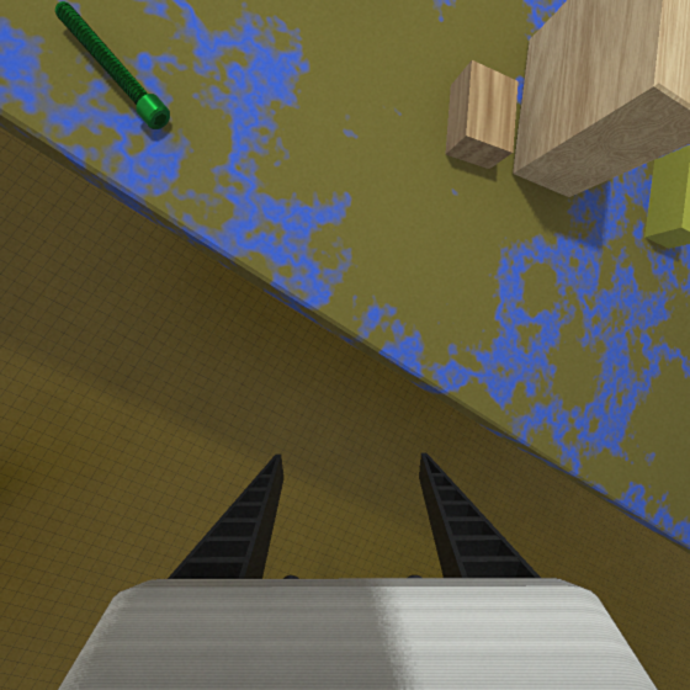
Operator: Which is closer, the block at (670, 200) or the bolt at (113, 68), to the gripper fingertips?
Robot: bolt
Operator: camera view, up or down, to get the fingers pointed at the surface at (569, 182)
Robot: up
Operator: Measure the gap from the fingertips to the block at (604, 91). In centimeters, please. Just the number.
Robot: 23.8
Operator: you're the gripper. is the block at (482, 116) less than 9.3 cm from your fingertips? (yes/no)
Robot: No.
